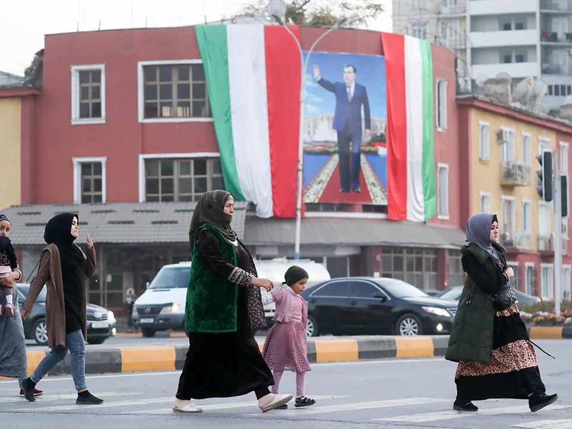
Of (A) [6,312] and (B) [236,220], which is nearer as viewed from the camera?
(A) [6,312]

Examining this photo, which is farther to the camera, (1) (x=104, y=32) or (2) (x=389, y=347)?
(1) (x=104, y=32)

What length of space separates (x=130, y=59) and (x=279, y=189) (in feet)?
23.2

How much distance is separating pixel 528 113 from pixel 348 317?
32461 mm

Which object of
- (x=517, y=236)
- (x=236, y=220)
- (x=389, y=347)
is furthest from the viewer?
(x=517, y=236)

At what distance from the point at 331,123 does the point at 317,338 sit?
24.2 meters

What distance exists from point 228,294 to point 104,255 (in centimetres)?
3430

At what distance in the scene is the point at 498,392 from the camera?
10.3 m

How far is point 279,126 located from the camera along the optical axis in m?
43.8

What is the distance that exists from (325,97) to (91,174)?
8.85m

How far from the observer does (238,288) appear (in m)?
10.3

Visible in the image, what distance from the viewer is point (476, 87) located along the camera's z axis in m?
55.8

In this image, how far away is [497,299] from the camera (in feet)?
34.5

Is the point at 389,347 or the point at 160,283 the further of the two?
the point at 160,283

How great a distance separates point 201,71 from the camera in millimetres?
44348

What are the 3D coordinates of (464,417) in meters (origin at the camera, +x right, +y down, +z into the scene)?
(1.43, 1.62, 10.01)

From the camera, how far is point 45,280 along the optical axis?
11.6 m

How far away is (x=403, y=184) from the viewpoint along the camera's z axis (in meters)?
46.5

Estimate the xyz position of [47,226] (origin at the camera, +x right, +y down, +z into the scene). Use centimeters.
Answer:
(-223, 11, 1171)

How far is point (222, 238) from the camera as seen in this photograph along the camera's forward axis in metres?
10.3

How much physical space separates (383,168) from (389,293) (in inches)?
779

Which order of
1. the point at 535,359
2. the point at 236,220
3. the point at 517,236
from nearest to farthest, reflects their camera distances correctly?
the point at 535,359, the point at 236,220, the point at 517,236

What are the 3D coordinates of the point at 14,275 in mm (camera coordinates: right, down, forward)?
(-2781, 627, 12824)
